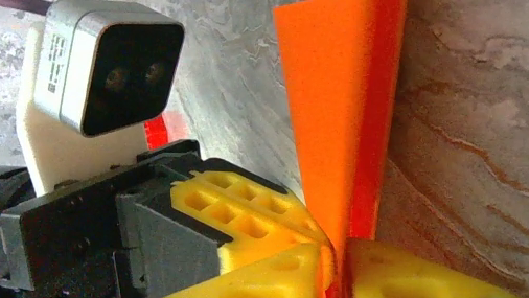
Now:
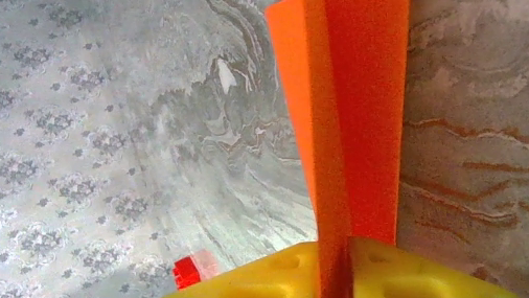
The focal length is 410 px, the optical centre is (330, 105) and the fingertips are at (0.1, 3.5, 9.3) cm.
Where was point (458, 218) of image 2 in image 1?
[457, 246]
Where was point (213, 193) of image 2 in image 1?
[197, 74]
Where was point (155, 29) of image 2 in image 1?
out of view
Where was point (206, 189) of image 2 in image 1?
[190, 66]
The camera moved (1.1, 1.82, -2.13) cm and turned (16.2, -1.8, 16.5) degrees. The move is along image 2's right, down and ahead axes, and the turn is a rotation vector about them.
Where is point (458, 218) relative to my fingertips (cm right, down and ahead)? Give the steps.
In image 1: (457, 246)
Lens distortion: small
Corrected for the turn = (457, 246) rotated by (-16.2, 1.8, -16.5) degrees = (549, 341)
Disparity in y = 341 − 218 = 123 px
Pixels from centre = 341 − 105 = 236 px
Depth = (focal length × move down − pixels from centre × move ahead) / disparity = (410 × 1.82 − 236 × (-2.13)) / 123 = (746.2 − (-502.68)) / 123 = 1248.88 / 123 = 10.2 cm
Right of the camera = (x − centre x) × depth / focal length = (458 − 330) × 10.2 / 410 = 3.2 cm
Down from the camera = (y − centre y) × depth / focal length = (218 − 105) × 10.2 / 410 = 2.8 cm
Offset = (right, down, depth) − fingertips = (3.2, 2.8, 10.2) − (0.1, 3.5, 9.3) = (3.1, -0.7, 0.9) cm
Is that point where the fingertips would close? maybe
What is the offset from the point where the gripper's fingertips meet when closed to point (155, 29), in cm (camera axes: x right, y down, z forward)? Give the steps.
In image 1: out of view, so can't triangulate
Depth ≈ 30.5 cm
Right of the camera ≈ -13.2 cm
Down from the camera ≈ -5.6 cm
Offset = (right, down, depth) − fingertips = (-13.2, -5.6, 30.5) − (0.1, 3.5, 9.3) = (-13.3, -9.1, 21.2) cm
Is that point where the fingertips would close? no
